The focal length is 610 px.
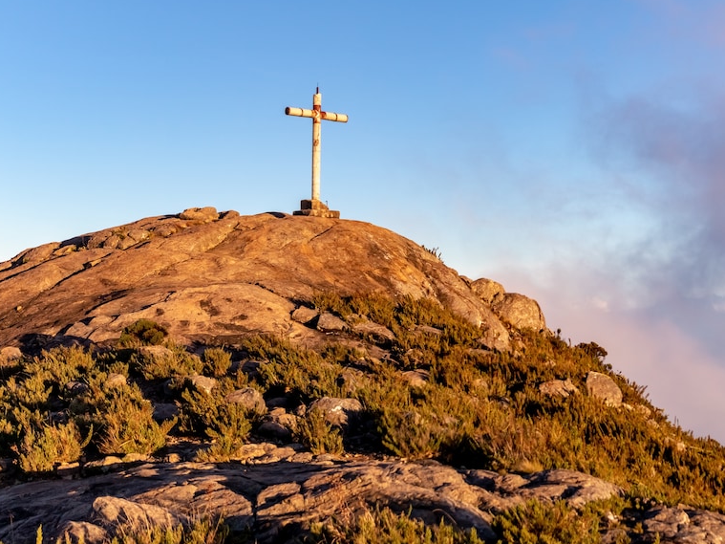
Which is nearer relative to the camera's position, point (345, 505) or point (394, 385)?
point (345, 505)

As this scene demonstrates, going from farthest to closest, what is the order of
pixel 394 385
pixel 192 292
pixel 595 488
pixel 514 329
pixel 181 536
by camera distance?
1. pixel 514 329
2. pixel 192 292
3. pixel 394 385
4. pixel 595 488
5. pixel 181 536

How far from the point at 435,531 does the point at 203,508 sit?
216 cm

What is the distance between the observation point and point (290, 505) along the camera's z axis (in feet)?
18.1

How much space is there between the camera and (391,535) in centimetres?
458

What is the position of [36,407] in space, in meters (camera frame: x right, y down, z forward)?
(-5.41, 2.25, 9.92)

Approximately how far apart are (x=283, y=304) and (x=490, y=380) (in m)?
5.93

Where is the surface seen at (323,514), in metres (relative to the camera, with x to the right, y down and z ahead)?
(-0.35, 2.13, 5.32)

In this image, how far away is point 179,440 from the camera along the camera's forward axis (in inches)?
336

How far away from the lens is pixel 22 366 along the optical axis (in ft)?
40.4

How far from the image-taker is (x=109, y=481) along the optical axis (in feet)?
22.3

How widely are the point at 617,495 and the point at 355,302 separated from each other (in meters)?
10.5

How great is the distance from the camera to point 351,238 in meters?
21.1

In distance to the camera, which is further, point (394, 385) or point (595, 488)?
point (394, 385)

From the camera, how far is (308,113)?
76.7 ft

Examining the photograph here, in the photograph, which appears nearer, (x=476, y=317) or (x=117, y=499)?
(x=117, y=499)

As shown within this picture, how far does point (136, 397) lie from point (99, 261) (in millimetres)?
11452

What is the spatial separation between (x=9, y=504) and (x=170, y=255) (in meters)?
13.5

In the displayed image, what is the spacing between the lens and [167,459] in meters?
7.72

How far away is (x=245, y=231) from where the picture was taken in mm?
21218

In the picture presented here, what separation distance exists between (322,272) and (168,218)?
28.5 feet

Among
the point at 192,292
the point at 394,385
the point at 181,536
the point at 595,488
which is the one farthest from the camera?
the point at 192,292

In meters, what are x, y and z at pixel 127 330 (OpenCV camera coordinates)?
(-5.48, 1.36, 13.98)
